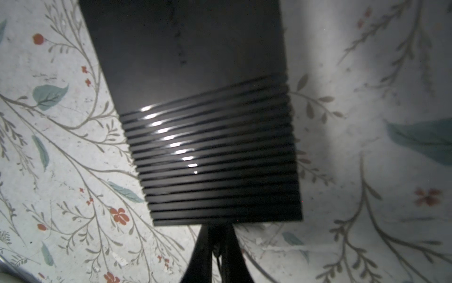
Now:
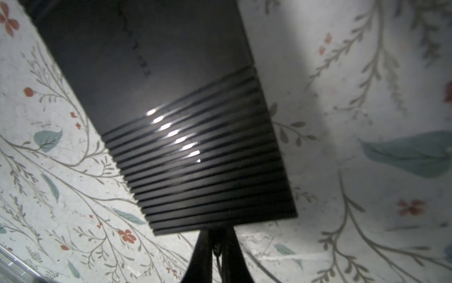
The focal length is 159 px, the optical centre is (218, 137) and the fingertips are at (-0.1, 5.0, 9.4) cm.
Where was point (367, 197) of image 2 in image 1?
[385, 183]
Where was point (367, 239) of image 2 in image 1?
[380, 230]
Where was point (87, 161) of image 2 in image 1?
[90, 124]
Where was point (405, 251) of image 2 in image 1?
[416, 245]
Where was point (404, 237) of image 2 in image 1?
[417, 230]
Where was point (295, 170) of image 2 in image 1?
[316, 149]
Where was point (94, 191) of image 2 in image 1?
[91, 159]
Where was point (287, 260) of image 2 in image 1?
[293, 251]
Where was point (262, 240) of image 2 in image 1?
[271, 226]
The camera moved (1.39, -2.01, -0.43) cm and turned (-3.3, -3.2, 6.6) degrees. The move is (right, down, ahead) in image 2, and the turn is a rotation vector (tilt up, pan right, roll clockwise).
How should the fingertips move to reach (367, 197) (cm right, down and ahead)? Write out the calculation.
Match in image 1: (385, 183)
Lens distortion: small
Corrected for the turn = (385, 183) rotated by (3.3, 3.2, -6.6) degrees = (407, 155)
Disparity in y = 155 - 197 = -42 px
Pixels from centre = 155 - 137 = 18 px
Depth = (focal length * move down - pixels from centre * move ahead) / disparity = (159 * (-2.01) - 18 * (-0.43)) / (-42) = (-319.59 - (-7.74)) / (-42) = -311.85 / (-42) = 7.4 cm
Right of the camera ≈ 7.0 cm
Down from the camera ≈ 2.6 cm
Offset = (right, down, depth) - fingertips = (7.0, 2.6, 7.4) - (-0.1, 5.0, 9.4) = (7.1, -2.4, -2.0) cm
Between the fingers? no
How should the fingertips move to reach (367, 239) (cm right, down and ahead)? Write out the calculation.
Match in image 1: (380, 230)
Lens distortion: small
Corrected for the turn = (380, 230) rotated by (3.3, 3.2, -6.6) degrees = (404, 203)
Disparity in x = 404 - 367 = 37 px
Pixels from centre = 404 - 218 = 186 px
Depth = (focal length * move right - pixels from centre * move ahead) / disparity = (159 * 1.39 - 186 * (-0.43)) / 37 = (221.01 - (-79.98)) / 37 = 300.99 / 37 = 8.1 cm
Right of the camera ≈ 7.7 cm
Down from the camera ≈ 4.9 cm
Offset = (right, down, depth) - fingertips = (7.7, 4.9, 8.1) - (-0.1, 5.0, 9.4) = (7.8, -0.1, -1.3) cm
Between the fingers? no
